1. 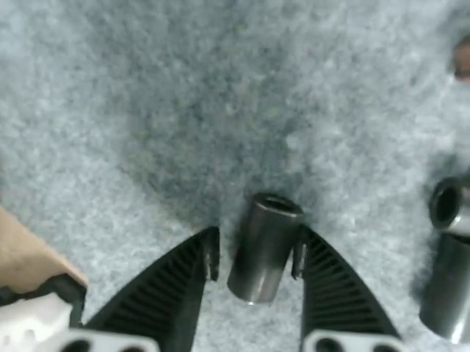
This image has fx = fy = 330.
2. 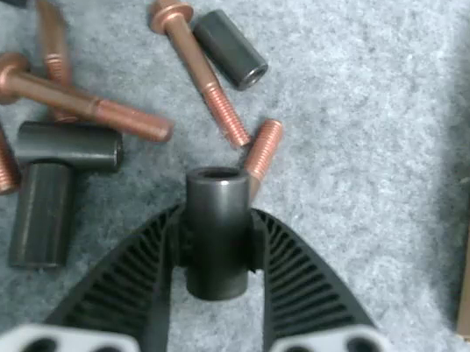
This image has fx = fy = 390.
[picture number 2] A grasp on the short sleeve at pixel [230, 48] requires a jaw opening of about 1.8 cm.
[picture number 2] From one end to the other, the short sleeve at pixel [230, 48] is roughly 3.7 cm.
